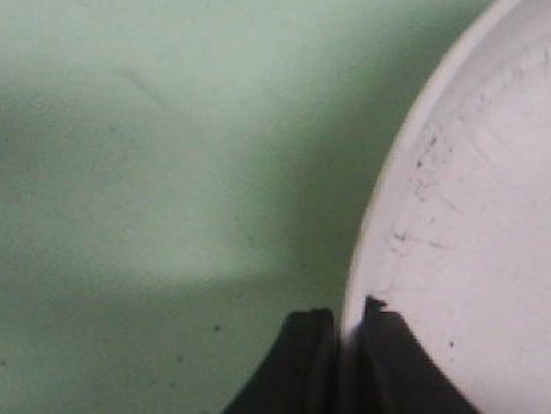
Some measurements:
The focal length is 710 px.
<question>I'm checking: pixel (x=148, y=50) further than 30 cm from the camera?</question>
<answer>no</answer>
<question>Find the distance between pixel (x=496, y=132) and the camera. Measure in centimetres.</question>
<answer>approximately 15.7 cm</answer>
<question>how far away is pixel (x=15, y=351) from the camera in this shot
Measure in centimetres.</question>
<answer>approximately 13.7 cm</answer>
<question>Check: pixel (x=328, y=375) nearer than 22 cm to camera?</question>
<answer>yes</answer>
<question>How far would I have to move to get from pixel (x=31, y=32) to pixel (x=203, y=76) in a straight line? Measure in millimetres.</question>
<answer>approximately 37 mm</answer>
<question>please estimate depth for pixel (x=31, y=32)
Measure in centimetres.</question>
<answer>approximately 15.2 cm</answer>
